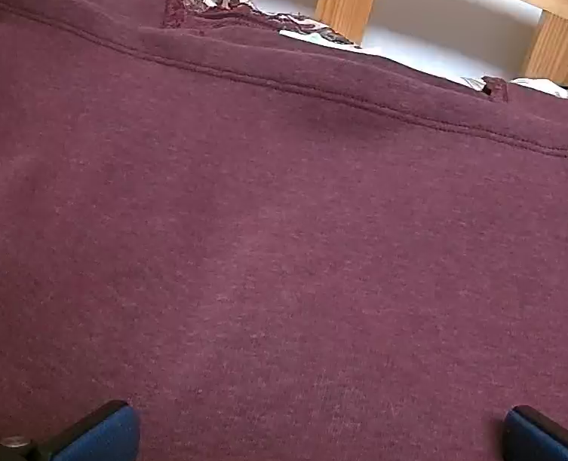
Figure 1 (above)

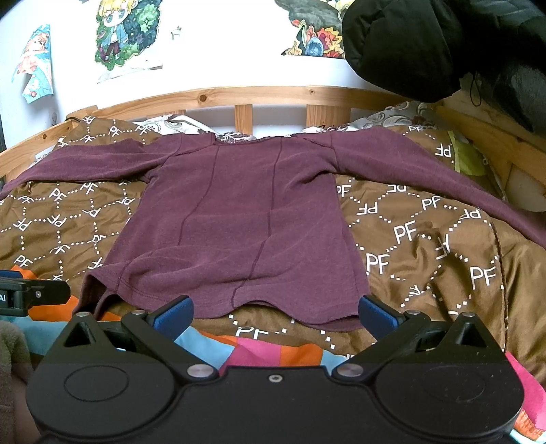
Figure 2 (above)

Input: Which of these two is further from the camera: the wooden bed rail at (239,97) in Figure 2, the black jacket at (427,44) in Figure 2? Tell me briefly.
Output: The wooden bed rail, it's more distant.
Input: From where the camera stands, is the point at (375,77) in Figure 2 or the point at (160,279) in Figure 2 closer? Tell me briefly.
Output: Going with the point at (160,279) in Figure 2.
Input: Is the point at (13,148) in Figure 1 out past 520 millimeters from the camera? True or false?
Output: False
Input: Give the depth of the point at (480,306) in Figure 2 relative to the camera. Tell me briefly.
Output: It's roughly 181 millimeters from the lens.
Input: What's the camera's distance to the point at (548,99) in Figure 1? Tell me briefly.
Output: The point at (548,99) in Figure 1 sits about 276 millimeters away.
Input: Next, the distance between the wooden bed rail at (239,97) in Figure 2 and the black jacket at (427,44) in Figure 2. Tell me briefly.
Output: Looks like 468 millimeters.
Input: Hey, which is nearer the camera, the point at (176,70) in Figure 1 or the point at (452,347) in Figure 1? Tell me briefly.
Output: The point at (452,347) in Figure 1 is closer to the camera.
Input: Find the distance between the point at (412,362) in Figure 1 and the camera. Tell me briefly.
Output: About 164 millimeters from the camera.
